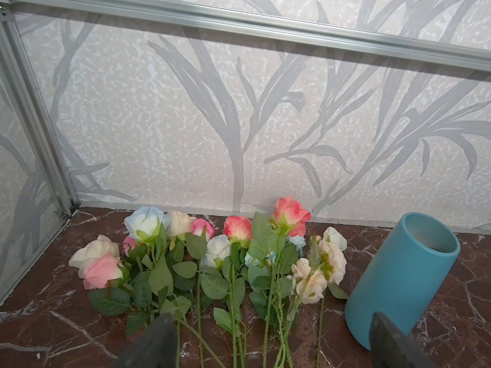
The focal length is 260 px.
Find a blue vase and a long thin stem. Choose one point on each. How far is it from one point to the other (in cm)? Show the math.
Blue vase: at (407, 272), depth ≈ 32.7 cm
Long thin stem: at (323, 299), depth ≈ 47.2 cm
Offset in the image plane ≈ 12.3 cm
Depth offset = 47.2 - 32.7 = 14.5 cm
Distance = sqrt(offset in the image plane^2 + depth offset^2) = sqrt(12.3^2 + 14.5^2) = 19.0 cm
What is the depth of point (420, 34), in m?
0.469
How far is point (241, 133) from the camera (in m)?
0.554
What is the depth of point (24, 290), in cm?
42.3
